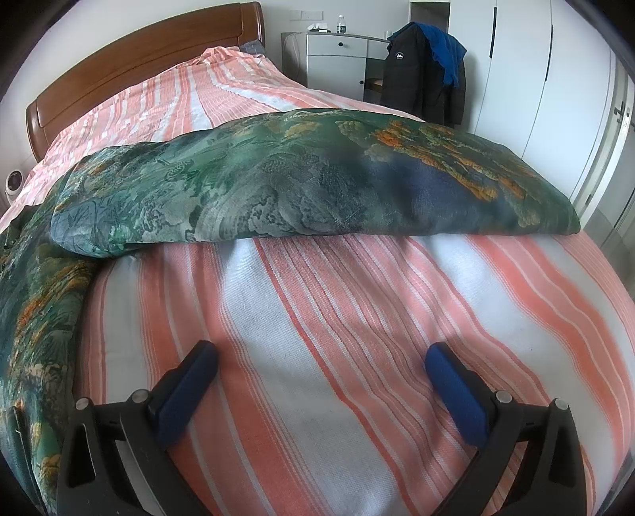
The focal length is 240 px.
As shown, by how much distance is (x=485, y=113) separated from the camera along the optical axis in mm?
1020

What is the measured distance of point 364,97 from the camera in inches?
48.99

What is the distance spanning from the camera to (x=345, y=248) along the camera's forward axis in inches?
5.37

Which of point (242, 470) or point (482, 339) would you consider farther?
point (482, 339)

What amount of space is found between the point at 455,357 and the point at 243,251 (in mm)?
120

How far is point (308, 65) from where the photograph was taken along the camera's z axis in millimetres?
1010

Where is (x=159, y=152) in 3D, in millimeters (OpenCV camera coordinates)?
(-147, -108, 167)

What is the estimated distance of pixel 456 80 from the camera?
888 millimetres

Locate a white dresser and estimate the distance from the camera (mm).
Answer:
(337, 60), 1021 mm

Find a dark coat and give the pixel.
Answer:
(424, 76)

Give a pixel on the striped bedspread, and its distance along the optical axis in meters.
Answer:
[357, 337], 0.106 meters

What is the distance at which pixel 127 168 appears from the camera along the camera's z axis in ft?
0.514

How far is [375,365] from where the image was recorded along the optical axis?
0.322 feet

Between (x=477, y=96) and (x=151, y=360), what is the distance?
1.779m

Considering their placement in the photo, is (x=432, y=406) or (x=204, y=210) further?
(x=204, y=210)

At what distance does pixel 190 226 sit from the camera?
0.392 ft

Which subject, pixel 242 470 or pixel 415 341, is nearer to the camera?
pixel 242 470

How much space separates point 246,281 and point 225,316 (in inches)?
0.86

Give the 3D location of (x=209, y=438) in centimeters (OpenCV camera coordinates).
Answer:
(-4.5, 6.7, 7.4)

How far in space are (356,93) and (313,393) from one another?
1.613 metres
